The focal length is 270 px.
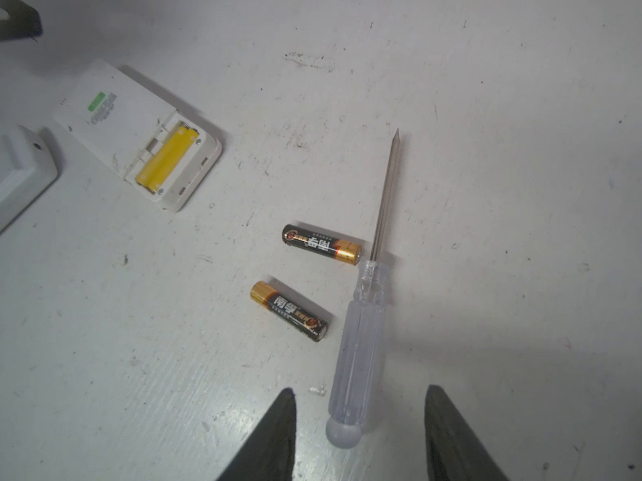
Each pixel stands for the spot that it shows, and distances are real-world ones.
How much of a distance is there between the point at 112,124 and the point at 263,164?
11.8cm

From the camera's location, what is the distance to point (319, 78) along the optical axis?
18.6 cm

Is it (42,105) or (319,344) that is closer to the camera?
(319,344)

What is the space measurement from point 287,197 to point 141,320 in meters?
0.111

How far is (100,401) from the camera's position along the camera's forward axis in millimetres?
162

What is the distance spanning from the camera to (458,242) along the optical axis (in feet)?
0.410

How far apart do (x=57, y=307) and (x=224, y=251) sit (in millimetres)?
120

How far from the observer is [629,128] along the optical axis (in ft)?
0.382

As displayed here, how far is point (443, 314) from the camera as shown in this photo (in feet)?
0.385

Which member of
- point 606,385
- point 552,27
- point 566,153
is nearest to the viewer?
point 606,385

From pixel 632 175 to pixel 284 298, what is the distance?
0.174 m

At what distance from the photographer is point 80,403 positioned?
0.166 m

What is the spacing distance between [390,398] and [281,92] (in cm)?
18.8

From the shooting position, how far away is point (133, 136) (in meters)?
0.202

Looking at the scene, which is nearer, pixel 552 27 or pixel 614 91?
pixel 614 91

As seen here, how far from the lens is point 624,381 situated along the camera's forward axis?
0.089m

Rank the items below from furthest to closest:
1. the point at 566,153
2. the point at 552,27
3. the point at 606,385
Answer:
the point at 552,27 > the point at 566,153 > the point at 606,385

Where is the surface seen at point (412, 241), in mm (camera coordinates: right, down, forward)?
(48, 1, 132)

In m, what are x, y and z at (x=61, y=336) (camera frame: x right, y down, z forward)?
(-0.160, 0.057, 0.185)

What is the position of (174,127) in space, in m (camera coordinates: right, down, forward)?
(-0.095, -0.069, 0.194)

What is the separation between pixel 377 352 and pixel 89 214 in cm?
21.8

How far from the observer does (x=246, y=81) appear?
0.206 m
